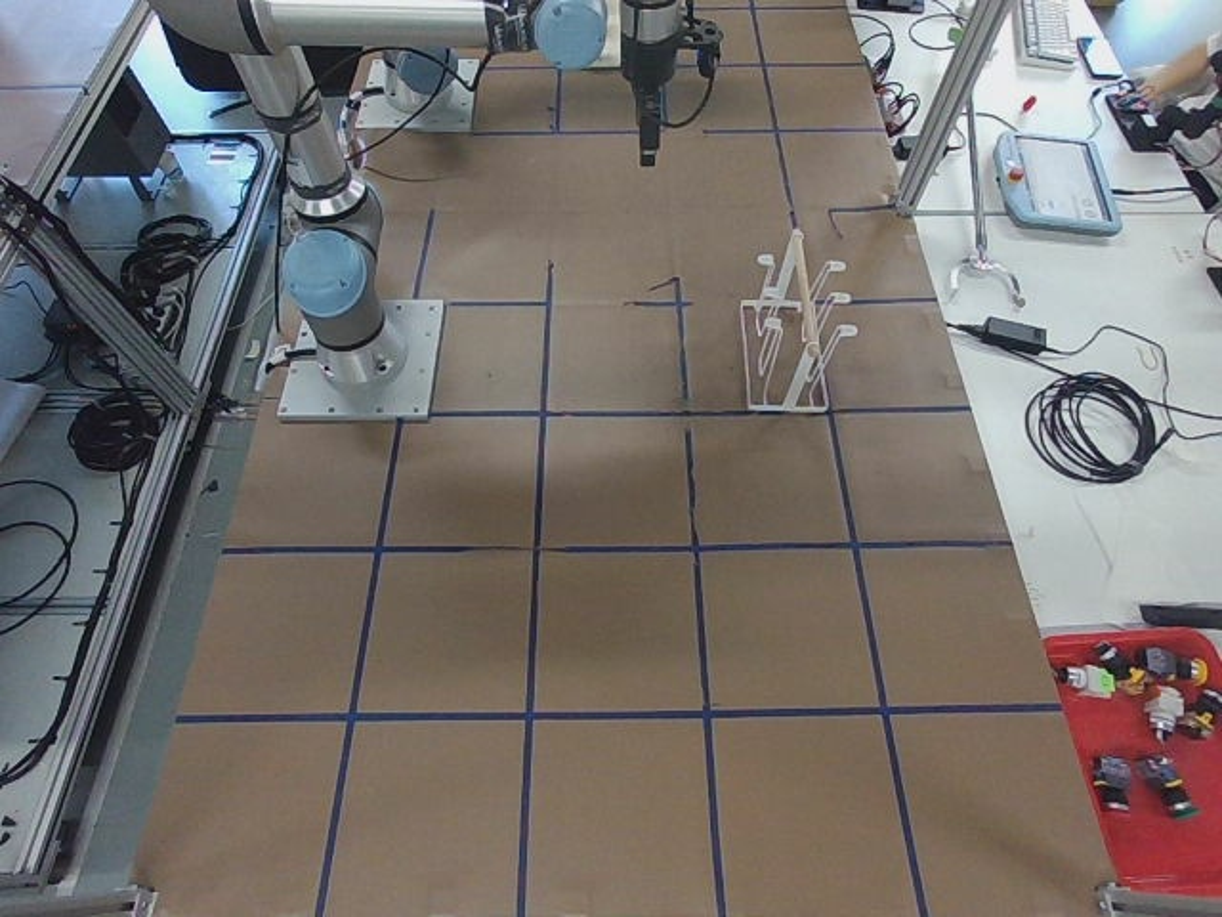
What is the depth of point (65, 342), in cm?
203.2
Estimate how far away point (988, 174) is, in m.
1.541
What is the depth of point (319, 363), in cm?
119.6
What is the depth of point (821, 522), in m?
1.078
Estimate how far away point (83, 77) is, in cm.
160.4
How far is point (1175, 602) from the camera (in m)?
1.074
